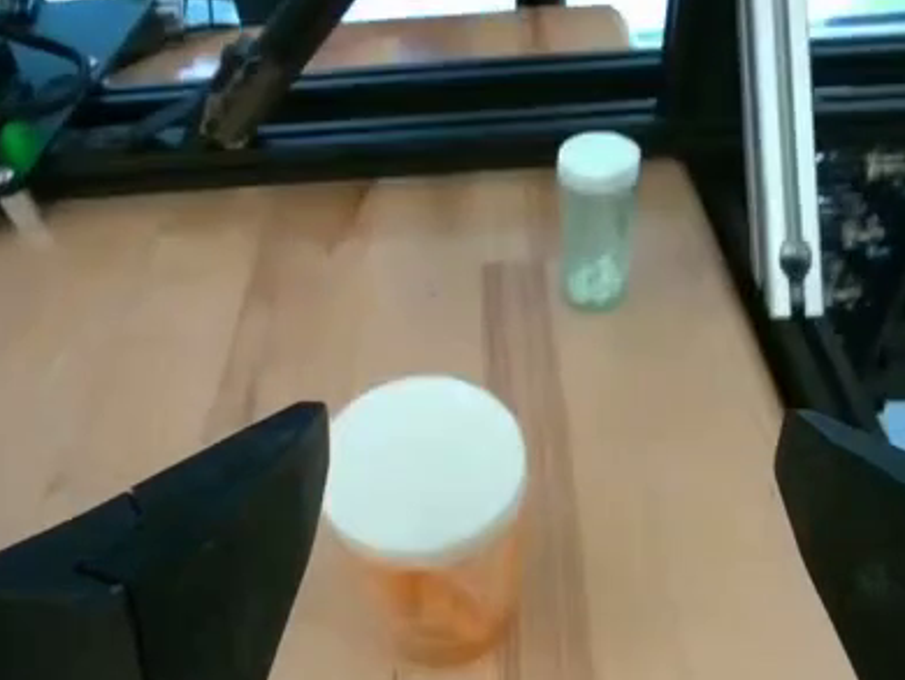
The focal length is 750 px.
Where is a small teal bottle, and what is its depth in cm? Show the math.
Location: (595, 219)
Edge pixels: (560, 220), (634, 220)
Size in pixels = 634 - 560 = 74 px
True size ~ 2.5 cm
Depth = focal length * true size / size in pixels = 750 * 2.5 / 74 = 25.3 cm
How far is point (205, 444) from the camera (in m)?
0.25
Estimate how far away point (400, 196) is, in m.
0.34
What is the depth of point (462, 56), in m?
0.43
